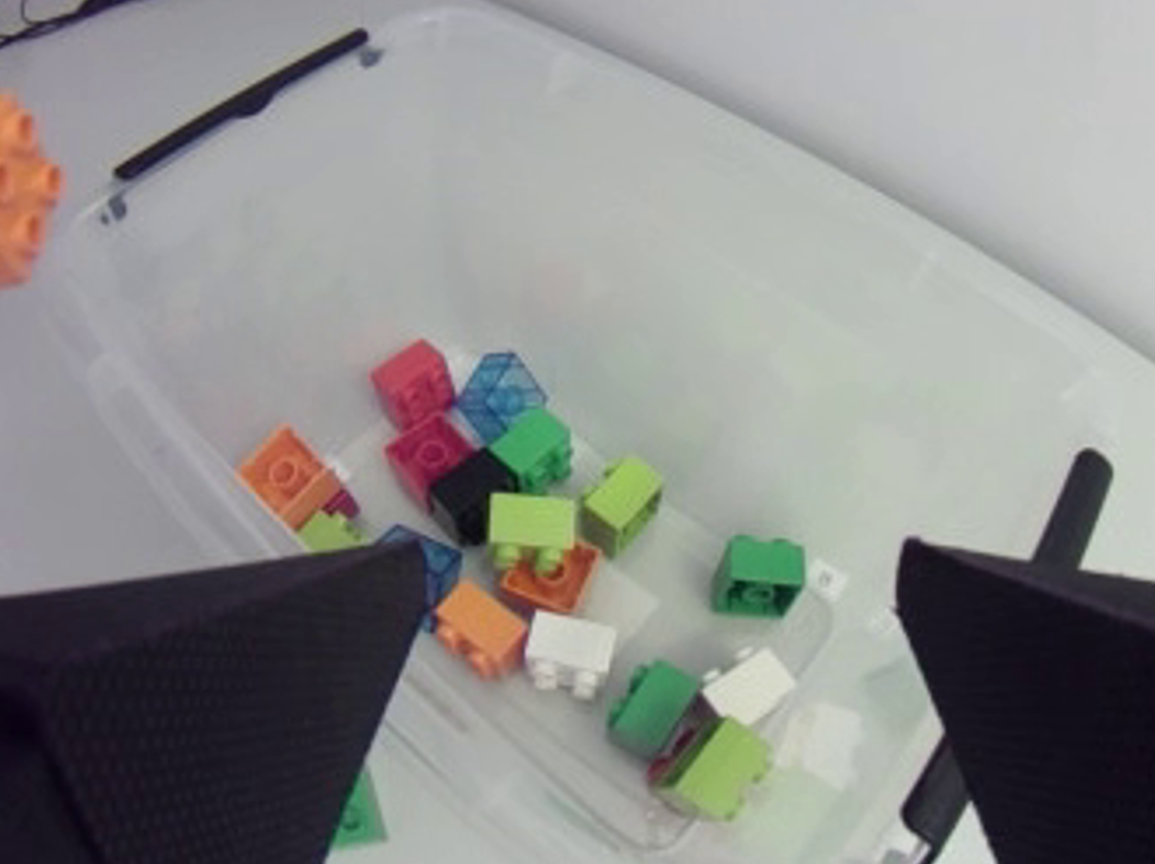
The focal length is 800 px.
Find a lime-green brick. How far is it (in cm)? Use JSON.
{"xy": [621, 501], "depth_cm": 32.1}
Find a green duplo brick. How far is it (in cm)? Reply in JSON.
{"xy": [659, 690], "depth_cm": 27.2}
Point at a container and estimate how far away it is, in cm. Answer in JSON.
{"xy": [512, 201], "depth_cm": 31.1}
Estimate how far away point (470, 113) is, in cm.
29.6
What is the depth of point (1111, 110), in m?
0.40
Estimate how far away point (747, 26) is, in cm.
51.9
